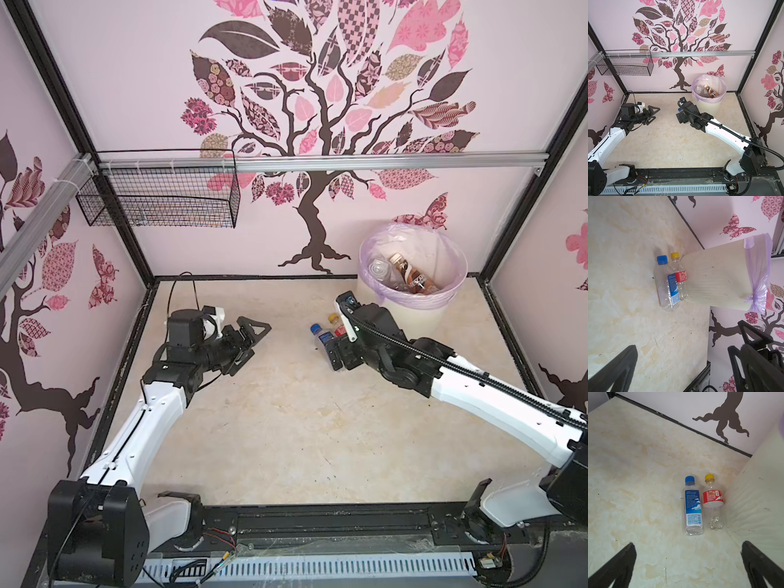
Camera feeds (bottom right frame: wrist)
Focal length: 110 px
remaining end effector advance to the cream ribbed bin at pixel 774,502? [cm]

Around 6.0 centimeters to go.

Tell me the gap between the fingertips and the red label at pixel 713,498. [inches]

roughly 8.7 inches

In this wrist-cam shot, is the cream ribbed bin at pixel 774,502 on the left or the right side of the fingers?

I'm going with right.

